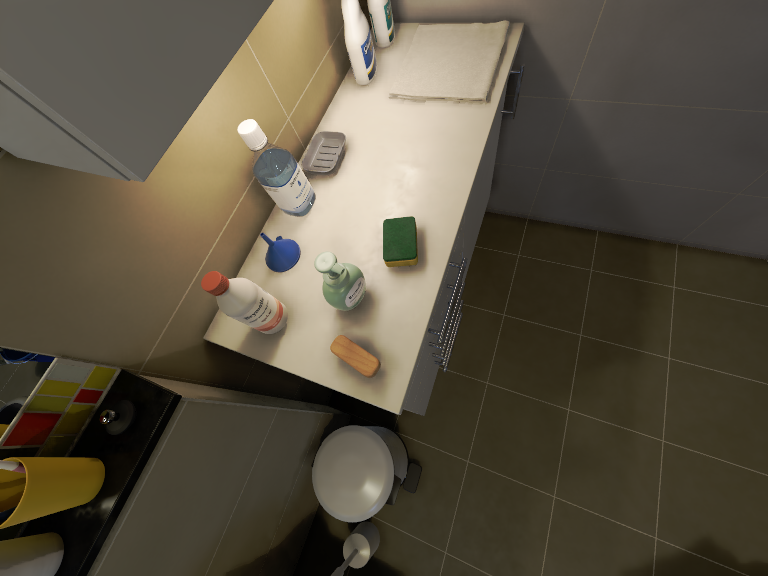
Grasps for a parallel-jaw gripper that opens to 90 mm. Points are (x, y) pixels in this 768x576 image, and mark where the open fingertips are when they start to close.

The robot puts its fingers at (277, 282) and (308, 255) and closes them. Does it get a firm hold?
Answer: No

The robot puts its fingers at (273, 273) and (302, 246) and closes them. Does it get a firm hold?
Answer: No

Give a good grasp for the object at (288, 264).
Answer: [[255, 258], [289, 232]]

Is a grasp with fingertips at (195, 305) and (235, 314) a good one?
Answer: No

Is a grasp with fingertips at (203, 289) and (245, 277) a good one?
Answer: Yes

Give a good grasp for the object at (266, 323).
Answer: [[211, 306], [226, 270]]

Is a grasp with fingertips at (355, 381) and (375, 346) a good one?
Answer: Yes

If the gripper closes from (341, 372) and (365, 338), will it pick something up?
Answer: Yes

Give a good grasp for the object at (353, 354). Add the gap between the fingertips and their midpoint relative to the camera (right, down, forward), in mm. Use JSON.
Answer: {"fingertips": [[348, 371], [367, 345]], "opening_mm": 57, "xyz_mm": [-46, 125, 579]}

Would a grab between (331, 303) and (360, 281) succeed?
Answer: No

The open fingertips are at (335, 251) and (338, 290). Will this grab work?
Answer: Yes

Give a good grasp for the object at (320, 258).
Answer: [[319, 282], [348, 263]]

